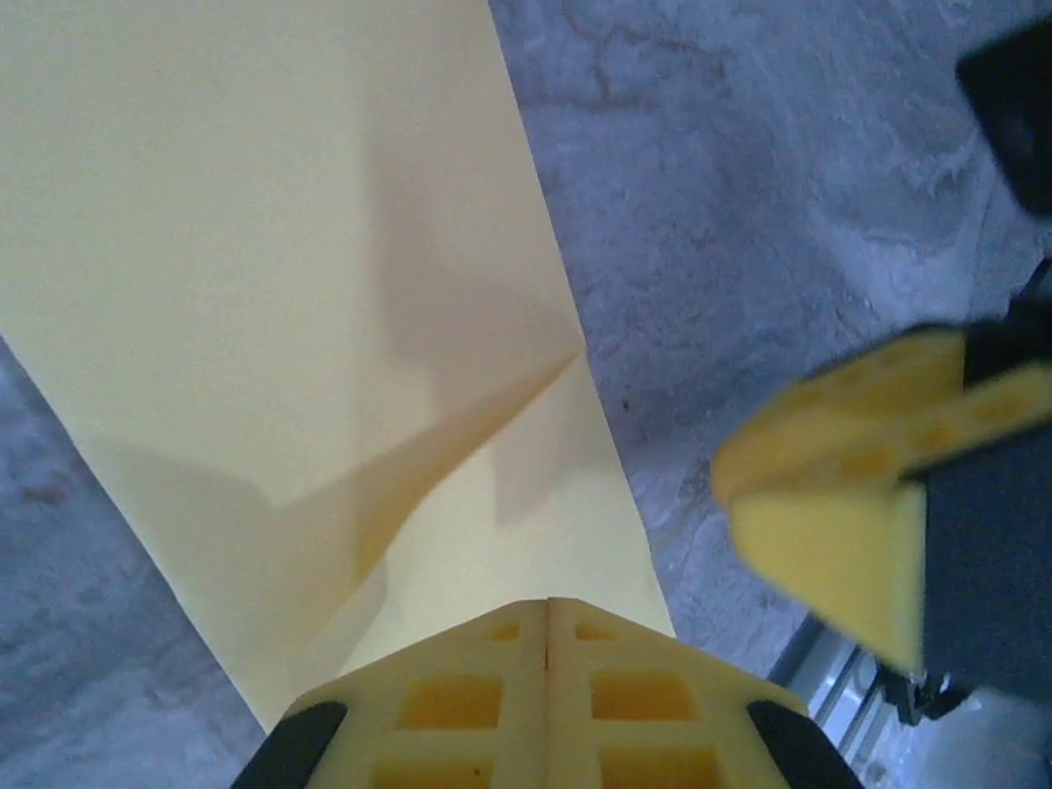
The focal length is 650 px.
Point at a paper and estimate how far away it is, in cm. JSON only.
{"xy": [296, 247], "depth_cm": 10.7}
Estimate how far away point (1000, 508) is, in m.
0.100
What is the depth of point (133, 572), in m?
0.094
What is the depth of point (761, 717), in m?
0.060
